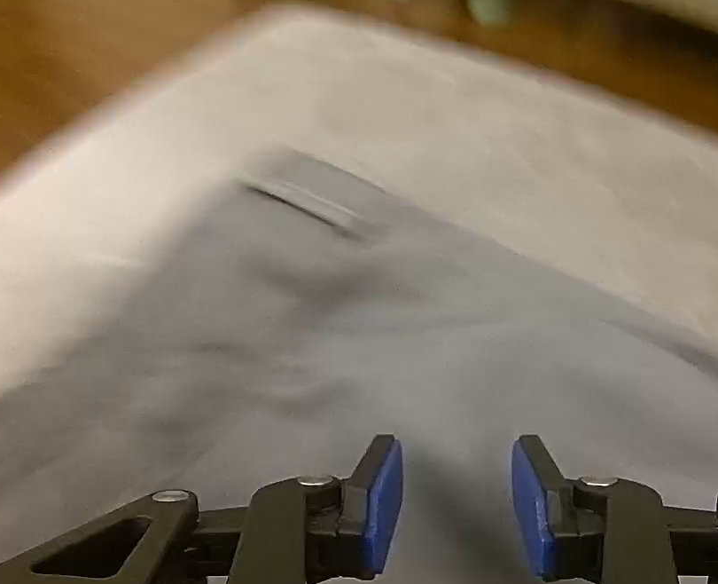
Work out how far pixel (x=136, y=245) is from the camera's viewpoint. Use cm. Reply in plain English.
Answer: From where the picture was taken, pixel (x=136, y=245) is about 34.4 centimeters away.
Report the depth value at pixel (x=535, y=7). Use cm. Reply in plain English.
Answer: Pixel (x=535, y=7) appears at a camera distance of 141.6 centimeters.
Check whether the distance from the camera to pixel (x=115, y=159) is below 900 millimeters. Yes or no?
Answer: yes
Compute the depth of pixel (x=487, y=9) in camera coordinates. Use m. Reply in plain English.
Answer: In this image, the depth of pixel (x=487, y=9) is roughly 1.345 meters.
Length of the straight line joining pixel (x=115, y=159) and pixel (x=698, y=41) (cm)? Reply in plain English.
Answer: The estimated distance from pixel (x=698, y=41) to pixel (x=115, y=159) is 132.6 centimeters.
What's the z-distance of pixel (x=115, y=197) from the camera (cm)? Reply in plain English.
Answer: Pixel (x=115, y=197) is at a depth of 37.8 centimeters.
